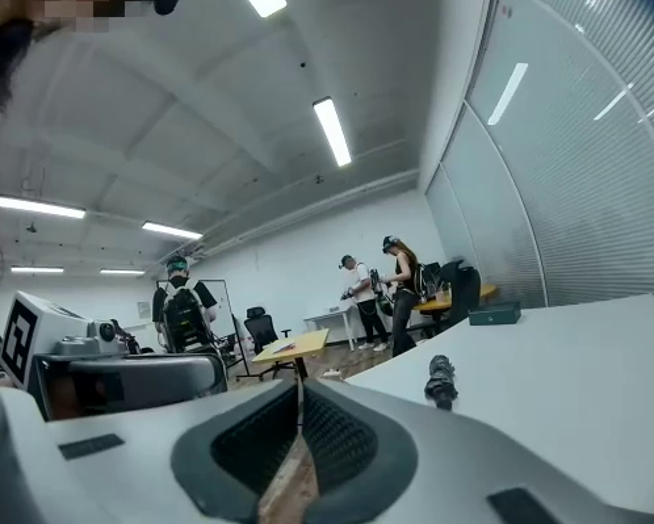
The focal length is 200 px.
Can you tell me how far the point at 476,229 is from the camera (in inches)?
77.15

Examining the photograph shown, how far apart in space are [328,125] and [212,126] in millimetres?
1624

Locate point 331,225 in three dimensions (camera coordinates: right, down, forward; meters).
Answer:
(0.094, -0.713, 3.828)

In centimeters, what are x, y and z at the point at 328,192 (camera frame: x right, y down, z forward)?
(5.2, -137.9, 384.4)

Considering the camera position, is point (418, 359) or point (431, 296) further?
point (431, 296)

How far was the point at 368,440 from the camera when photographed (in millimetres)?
62

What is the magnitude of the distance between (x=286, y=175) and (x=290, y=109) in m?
1.409

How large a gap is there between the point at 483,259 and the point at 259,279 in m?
3.833

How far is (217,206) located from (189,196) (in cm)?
59.9

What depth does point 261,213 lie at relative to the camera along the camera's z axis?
414.3 centimetres

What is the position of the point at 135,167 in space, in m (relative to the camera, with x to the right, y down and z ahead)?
(-2.811, -1.492, 2.060)

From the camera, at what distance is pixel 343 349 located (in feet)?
10.653

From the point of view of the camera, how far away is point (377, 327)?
3.056 m

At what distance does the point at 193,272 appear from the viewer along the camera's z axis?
15.034ft

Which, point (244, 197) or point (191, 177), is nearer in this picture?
point (191, 177)

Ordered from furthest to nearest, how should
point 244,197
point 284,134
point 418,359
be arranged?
point 244,197 → point 284,134 → point 418,359

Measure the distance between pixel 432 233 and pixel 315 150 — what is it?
248.8cm

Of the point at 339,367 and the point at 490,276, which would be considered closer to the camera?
the point at 490,276

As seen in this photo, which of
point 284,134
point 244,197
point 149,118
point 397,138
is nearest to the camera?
point 149,118

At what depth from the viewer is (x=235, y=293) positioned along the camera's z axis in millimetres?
4131

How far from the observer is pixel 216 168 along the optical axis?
2.889m

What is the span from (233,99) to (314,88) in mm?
1037

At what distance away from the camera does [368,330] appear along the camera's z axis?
3.176m
